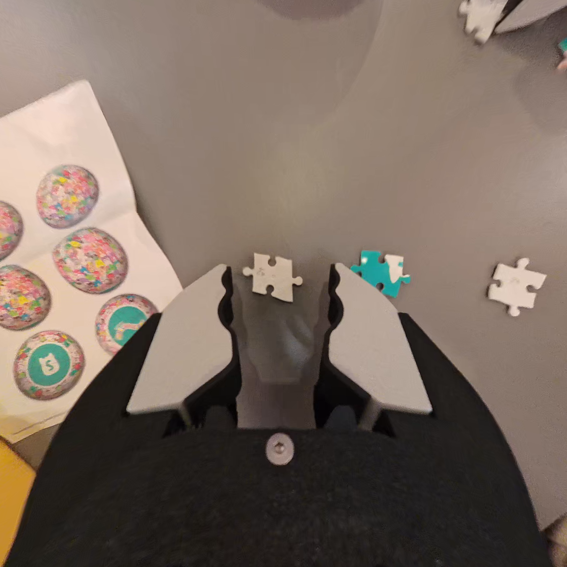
Input: Depth estimate for the spot at pixel (286, 252), please.
a) 6.4 in
b) 10.6 in
Output: a
Input: I'm trying to tell which is farther from the camera, the spot at pixel (191, 257) or the spot at pixel (240, 519).
a) the spot at pixel (240, 519)
b) the spot at pixel (191, 257)
Output: b
Input: The spot at pixel (98, 467) or the spot at pixel (70, 191), which one's closer?
a) the spot at pixel (70, 191)
b) the spot at pixel (98, 467)
Output: b
Input: depth of the spot at pixel (182, 283)
a) 6.4 in
b) 4.4 in
Output: a
